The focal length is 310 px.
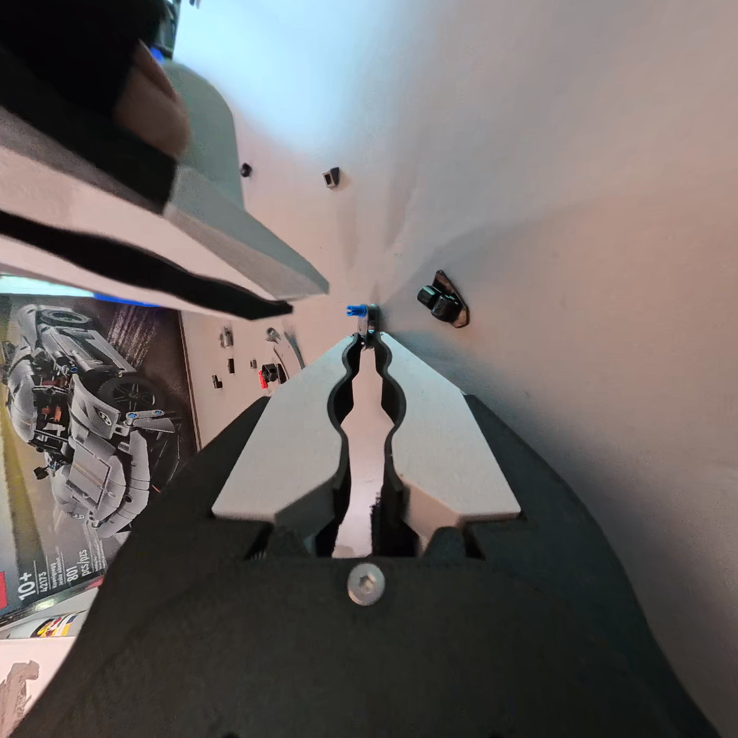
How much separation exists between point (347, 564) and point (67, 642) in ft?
1.58

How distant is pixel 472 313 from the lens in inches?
4.53

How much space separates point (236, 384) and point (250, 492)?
0.28 m

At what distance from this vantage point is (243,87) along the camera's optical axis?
243mm

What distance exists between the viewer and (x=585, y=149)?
8.5 centimetres

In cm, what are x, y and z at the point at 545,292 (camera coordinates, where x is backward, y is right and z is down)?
(-9.6, 5.5, -2.4)

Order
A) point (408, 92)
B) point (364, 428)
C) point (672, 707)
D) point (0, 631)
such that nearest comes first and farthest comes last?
1. point (672, 707)
2. point (408, 92)
3. point (364, 428)
4. point (0, 631)

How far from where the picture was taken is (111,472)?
430 mm

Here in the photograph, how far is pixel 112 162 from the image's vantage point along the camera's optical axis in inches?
2.48

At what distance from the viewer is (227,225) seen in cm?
8.5

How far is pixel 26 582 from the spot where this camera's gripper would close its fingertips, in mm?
534

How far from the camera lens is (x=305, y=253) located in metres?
0.20

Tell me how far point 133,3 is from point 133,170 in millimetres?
33

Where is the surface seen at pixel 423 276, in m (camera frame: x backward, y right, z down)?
(-0.131, 0.023, -0.039)

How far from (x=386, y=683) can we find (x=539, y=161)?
127mm

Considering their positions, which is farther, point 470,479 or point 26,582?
point 26,582

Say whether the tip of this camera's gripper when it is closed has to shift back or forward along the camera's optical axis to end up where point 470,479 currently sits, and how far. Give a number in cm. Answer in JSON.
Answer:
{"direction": "back", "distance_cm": 8.2}

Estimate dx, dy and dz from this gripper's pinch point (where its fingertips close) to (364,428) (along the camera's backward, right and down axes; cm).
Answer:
(-1.8, -0.2, 4.8)

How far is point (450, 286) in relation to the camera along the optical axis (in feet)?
0.39

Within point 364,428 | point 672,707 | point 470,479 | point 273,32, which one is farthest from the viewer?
point 273,32

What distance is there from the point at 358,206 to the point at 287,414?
11.9 centimetres

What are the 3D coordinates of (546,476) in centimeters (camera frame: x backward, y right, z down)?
(-7.1, 4.0, 2.4)

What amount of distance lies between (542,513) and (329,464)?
46mm

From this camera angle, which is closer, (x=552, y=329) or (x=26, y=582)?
(x=552, y=329)

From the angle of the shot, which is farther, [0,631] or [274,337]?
[0,631]

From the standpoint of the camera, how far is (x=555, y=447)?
9.8 cm

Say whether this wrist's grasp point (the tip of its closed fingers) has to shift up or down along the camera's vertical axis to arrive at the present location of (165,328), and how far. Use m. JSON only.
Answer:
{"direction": "up", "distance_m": 0.050}
